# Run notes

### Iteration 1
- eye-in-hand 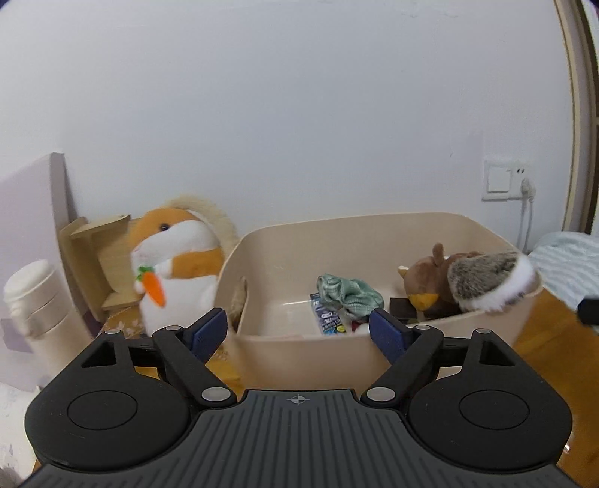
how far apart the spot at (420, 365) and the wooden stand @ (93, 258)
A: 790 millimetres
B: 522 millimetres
B: 522 millimetres

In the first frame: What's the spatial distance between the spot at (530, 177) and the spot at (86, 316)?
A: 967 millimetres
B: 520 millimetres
A: 967 millimetres

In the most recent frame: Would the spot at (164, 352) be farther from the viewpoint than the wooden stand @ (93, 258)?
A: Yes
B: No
B: No


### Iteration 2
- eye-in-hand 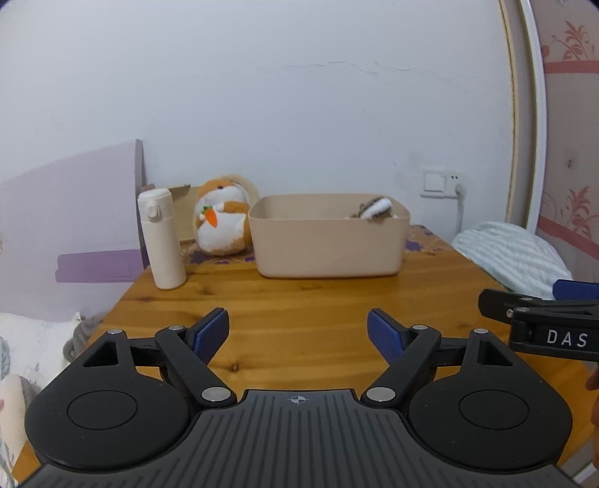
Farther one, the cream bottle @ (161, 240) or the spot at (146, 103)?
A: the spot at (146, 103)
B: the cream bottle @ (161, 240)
A: the spot at (146, 103)

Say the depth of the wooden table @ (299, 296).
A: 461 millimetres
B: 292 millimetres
A: 461 millimetres

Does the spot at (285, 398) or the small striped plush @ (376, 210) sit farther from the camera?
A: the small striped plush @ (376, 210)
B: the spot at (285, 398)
A: the small striped plush @ (376, 210)

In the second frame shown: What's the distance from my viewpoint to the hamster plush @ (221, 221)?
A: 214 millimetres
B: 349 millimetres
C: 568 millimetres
C: 568 millimetres

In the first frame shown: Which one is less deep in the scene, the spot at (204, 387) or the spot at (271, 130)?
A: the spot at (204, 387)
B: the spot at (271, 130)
A: the spot at (204, 387)

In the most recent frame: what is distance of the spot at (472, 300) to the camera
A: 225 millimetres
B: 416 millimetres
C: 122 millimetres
B: 416 millimetres

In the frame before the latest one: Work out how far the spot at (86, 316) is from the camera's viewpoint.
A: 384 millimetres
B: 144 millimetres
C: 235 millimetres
A: 384 millimetres

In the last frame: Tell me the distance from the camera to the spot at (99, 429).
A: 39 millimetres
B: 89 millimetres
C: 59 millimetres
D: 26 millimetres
A: 39 millimetres

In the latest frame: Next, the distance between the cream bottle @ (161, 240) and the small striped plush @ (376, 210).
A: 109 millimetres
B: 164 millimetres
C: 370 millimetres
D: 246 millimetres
C: 370 millimetres

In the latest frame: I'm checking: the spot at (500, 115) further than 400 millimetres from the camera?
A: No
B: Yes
B: Yes

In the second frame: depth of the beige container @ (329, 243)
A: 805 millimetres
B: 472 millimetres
B: 472 millimetres

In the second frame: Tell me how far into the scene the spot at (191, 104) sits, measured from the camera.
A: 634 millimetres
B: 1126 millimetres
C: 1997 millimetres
A: 634 millimetres

